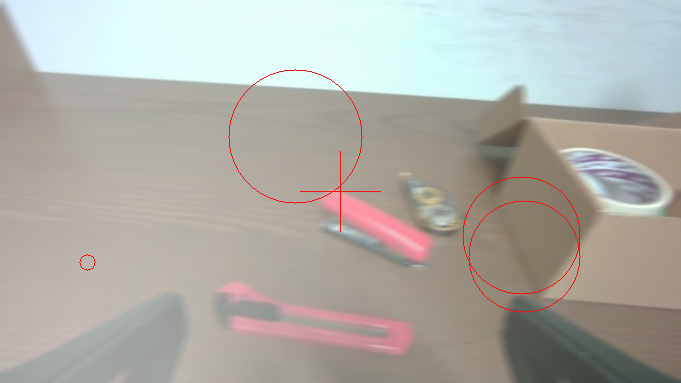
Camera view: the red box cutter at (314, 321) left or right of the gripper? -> Left
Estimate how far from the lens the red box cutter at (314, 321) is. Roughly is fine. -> 25 cm
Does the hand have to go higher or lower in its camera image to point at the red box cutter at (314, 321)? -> Down
